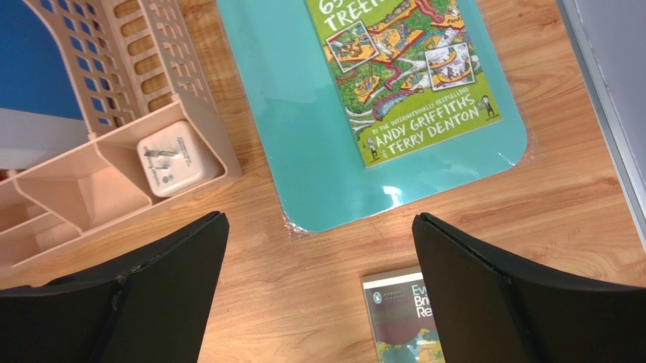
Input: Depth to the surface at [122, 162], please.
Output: In camera coordinates, the surface at [122, 162] has a depth of 284mm.
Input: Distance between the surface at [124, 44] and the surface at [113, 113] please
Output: The vector from the surface at [124, 44] to the surface at [113, 113] has a length of 102mm.
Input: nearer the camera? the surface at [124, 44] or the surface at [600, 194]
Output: Looking at the surface at [124, 44] and the surface at [600, 194], the camera sits closer to the surface at [600, 194].
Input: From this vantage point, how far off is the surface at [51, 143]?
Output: From the lens, the surface at [51, 143] is about 284mm away.
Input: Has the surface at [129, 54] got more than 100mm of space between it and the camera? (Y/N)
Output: Y.
